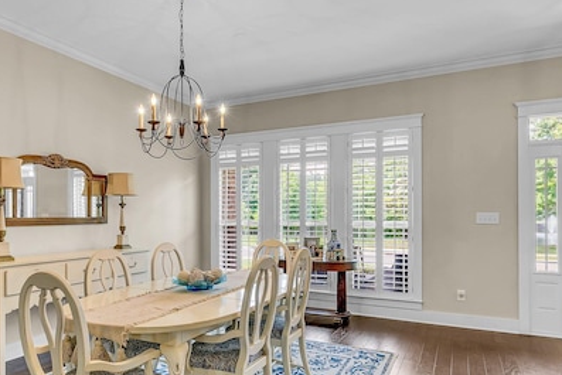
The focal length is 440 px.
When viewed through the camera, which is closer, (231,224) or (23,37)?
(23,37)

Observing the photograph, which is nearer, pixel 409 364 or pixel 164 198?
pixel 409 364

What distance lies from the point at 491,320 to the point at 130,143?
450cm

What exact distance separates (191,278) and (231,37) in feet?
7.80

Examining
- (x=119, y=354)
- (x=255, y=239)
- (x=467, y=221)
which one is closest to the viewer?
(x=119, y=354)

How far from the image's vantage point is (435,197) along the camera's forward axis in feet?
16.9

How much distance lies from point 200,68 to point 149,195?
167cm

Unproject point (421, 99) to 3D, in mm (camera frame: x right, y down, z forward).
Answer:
(1594, -1001, 5293)

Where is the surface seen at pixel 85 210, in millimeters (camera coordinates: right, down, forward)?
(-2034, 235, 4343)

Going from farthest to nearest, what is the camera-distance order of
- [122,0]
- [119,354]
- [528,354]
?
[528,354], [122,0], [119,354]

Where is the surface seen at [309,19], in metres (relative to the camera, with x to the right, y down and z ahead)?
(0.22, -1.43, 3.86)

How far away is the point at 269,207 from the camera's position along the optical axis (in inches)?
232

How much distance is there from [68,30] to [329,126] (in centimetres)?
315

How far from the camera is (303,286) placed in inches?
122

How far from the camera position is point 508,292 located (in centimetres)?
481

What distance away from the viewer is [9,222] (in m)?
3.52

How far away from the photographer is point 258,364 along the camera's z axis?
8.16 ft

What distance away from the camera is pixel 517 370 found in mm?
3633

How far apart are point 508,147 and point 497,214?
2.33 feet

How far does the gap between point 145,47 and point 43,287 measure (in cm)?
321

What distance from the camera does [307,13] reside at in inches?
148

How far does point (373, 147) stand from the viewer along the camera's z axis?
17.9ft

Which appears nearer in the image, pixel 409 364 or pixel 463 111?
pixel 409 364
